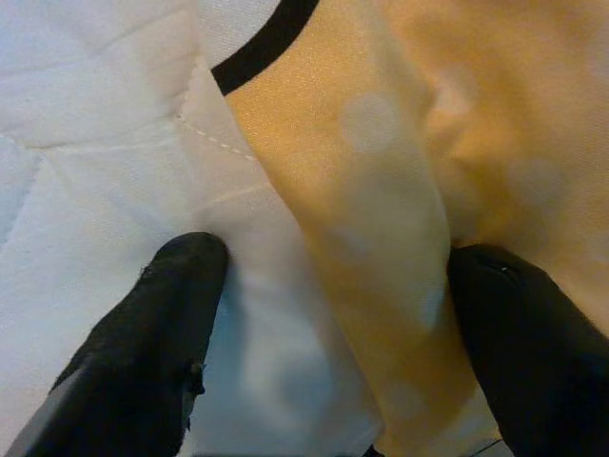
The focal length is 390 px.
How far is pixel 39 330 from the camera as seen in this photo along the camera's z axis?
10.0 cm

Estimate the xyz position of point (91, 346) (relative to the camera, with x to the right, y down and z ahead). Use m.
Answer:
(-0.034, 0.018, 0.060)

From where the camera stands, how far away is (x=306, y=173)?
0.272ft

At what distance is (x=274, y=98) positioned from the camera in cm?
8.3

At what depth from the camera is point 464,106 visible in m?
0.09

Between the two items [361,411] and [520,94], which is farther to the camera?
[361,411]

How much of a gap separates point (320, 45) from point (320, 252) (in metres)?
0.04

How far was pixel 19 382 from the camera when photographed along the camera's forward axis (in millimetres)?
100

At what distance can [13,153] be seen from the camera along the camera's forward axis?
0.09 meters

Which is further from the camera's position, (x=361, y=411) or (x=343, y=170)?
(x=361, y=411)

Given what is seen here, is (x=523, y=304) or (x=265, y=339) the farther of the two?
(x=265, y=339)

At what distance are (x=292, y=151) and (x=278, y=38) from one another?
0.077ft

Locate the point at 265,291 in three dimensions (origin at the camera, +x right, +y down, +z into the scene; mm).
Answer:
(-11, 16, 100)

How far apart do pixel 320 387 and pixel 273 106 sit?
7.3 cm

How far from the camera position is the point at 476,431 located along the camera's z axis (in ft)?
0.32

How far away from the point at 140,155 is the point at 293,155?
0.122ft

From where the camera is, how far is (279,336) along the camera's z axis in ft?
0.34

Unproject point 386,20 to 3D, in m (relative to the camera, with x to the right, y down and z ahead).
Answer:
(0.016, -0.043, 0.080)

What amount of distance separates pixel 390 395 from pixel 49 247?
92 millimetres

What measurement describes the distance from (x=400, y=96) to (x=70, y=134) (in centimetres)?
7.4

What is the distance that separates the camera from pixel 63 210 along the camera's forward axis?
0.311 ft
